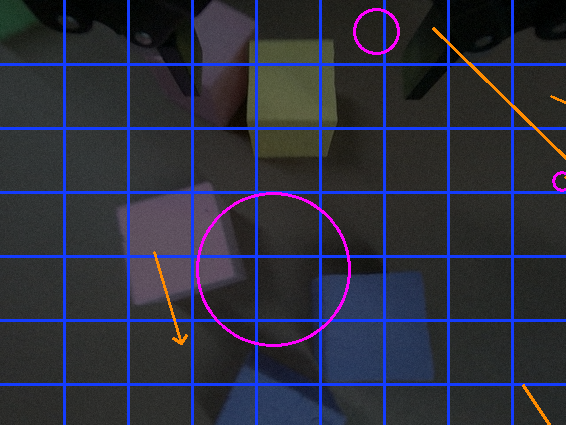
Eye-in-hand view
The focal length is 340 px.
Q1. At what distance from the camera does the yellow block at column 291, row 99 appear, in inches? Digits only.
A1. 8.9

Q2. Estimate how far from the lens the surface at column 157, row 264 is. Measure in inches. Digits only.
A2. 7.8

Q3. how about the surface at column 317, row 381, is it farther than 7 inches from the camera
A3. yes

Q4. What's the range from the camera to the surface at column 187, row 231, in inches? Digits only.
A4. 8.0

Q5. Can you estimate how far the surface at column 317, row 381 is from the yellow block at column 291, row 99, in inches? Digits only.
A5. 7.7

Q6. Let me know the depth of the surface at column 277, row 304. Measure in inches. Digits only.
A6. 10.0

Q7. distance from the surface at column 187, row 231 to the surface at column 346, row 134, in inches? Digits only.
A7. 6.2

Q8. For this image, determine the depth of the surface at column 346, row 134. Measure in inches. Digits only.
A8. 11.2

